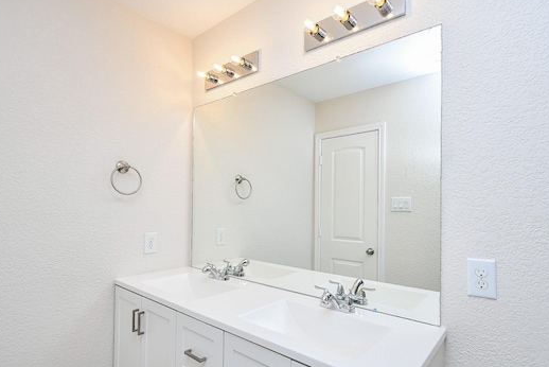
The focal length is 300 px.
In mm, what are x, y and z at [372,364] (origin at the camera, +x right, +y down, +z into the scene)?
(264, 485, 777)

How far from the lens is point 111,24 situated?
178 cm

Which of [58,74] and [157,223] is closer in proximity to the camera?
[58,74]

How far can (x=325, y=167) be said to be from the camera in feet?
4.70

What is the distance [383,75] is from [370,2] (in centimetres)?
29

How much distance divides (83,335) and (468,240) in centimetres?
186

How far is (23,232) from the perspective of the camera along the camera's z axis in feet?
4.76

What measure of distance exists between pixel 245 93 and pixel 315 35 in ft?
1.90

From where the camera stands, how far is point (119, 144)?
1.77 metres

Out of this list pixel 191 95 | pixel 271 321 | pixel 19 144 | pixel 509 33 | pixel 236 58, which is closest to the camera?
pixel 509 33

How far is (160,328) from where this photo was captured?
4.50ft

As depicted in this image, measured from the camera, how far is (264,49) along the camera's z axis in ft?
5.55

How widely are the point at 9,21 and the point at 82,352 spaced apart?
1626 millimetres

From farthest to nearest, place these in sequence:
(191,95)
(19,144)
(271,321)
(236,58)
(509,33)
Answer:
(191,95) > (236,58) > (19,144) > (271,321) > (509,33)

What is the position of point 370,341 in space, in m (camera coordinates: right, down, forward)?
(0.34, 0.55, 1.02)

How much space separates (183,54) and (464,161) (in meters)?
1.85

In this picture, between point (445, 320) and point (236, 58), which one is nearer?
point (445, 320)

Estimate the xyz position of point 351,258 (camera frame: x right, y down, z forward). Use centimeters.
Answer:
(35, 34, 133)

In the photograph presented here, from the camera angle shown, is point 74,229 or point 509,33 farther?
point 74,229

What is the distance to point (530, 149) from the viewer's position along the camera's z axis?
2.91 feet

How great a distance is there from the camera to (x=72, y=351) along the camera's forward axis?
5.12 feet

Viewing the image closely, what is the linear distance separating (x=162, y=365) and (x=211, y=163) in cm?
117

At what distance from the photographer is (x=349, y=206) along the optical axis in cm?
135
